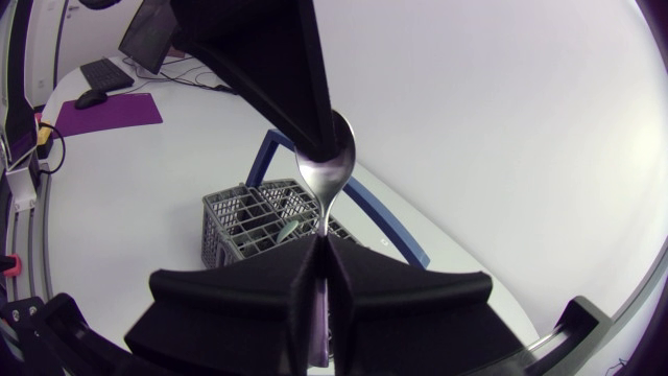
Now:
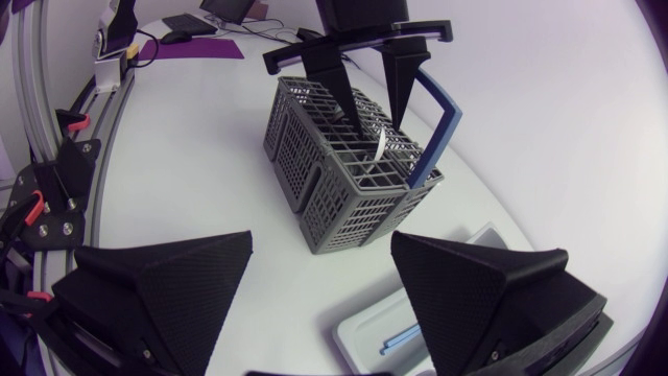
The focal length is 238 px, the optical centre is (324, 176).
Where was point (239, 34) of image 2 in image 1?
[157, 83]
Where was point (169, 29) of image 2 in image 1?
[86, 84]
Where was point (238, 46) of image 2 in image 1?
[156, 103]
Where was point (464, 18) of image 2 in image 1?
[399, 48]
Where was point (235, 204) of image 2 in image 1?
hidden
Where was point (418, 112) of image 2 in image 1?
hidden
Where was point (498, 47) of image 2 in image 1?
[436, 79]
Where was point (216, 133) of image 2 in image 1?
[149, 251]
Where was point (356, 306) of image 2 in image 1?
out of view
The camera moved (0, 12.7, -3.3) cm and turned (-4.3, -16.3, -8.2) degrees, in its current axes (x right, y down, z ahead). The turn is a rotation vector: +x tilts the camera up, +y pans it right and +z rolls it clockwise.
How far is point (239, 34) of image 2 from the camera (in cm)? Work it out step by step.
In image 1: (157, 83)
Lens distortion: too large to triangulate
Depth ~ 87.2 cm
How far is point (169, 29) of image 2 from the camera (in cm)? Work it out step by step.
In image 1: (86, 84)
Lens distortion: too large to triangulate
Depth ~ 72.4 cm
